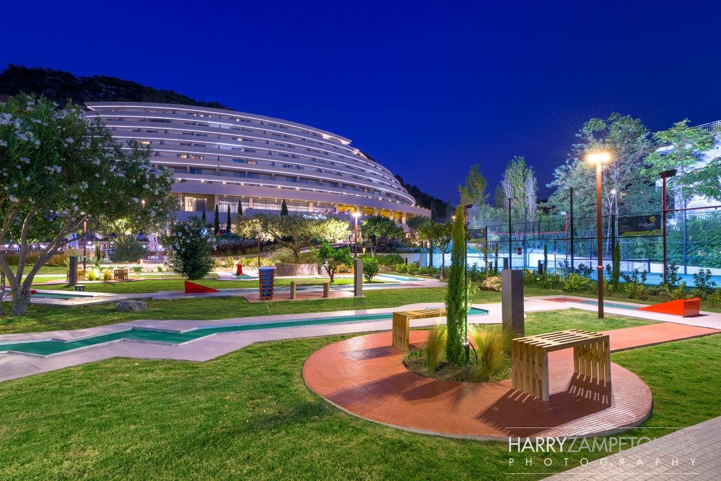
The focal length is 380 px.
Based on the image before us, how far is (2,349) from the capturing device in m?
6.93

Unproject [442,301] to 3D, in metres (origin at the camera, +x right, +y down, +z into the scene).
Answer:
(2.88, 2.16, 13.57)

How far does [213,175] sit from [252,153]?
381 inches

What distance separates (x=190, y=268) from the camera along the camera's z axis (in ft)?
61.5

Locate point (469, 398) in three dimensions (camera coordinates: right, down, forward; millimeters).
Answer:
(1356, 1975, 4787)

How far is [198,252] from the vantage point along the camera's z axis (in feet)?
61.6

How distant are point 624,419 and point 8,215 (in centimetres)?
1371

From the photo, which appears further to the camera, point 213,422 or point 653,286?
point 653,286

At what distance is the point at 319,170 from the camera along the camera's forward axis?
73.5 metres

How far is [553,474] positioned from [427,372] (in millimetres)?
2500

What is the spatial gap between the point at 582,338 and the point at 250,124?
8070 cm

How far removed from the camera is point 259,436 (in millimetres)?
3721

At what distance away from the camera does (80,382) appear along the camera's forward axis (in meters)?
5.24

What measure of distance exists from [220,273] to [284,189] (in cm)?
4137

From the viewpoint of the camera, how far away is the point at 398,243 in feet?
175

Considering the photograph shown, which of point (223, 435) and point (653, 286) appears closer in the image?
point (223, 435)

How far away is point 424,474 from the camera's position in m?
3.17

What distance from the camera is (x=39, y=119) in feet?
29.2

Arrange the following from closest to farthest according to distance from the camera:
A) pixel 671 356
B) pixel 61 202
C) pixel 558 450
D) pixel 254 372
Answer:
pixel 558 450 < pixel 254 372 < pixel 671 356 < pixel 61 202

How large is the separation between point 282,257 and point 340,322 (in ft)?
67.2

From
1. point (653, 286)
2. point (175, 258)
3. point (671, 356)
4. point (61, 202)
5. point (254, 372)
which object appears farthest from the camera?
point (175, 258)

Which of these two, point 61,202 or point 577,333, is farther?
point 61,202

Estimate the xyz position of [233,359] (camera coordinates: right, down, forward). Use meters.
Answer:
(-2.17, 2.04, 6.40)
